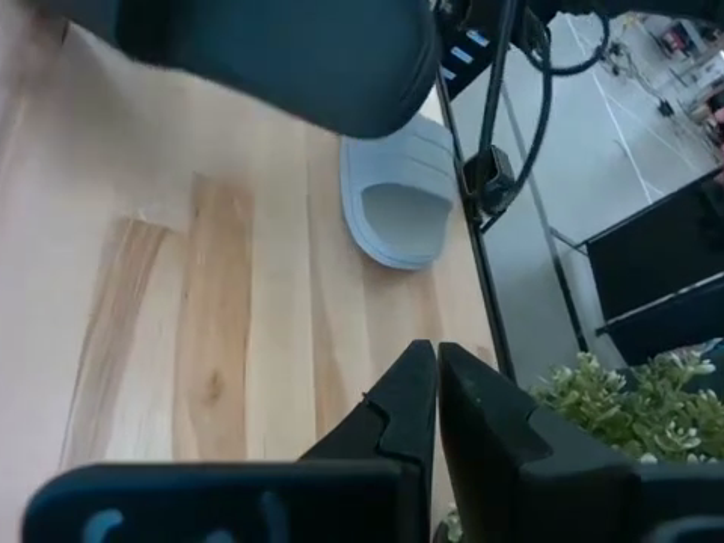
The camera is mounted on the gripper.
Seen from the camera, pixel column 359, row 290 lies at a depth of 14.5 inches.
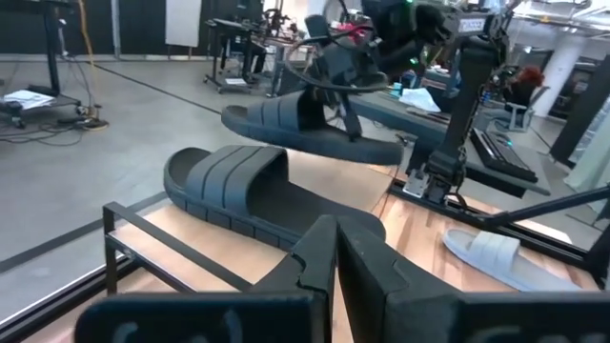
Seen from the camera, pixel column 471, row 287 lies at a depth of 21.7 inches.
